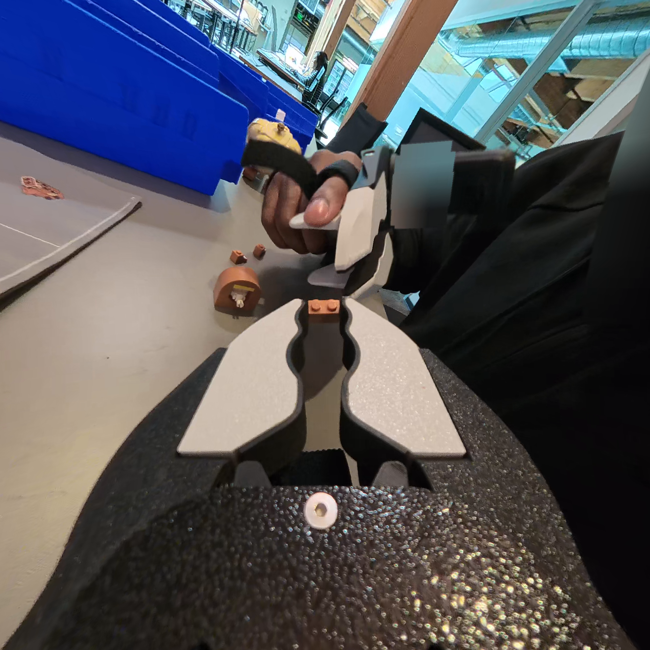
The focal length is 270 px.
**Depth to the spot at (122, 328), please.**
6.4 inches

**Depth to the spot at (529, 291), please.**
9.3 inches

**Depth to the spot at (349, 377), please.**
3.2 inches

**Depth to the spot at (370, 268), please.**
6.7 inches

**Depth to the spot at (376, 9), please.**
185.7 inches

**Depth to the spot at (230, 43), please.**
159.6 inches

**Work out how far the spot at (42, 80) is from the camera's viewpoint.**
8.2 inches

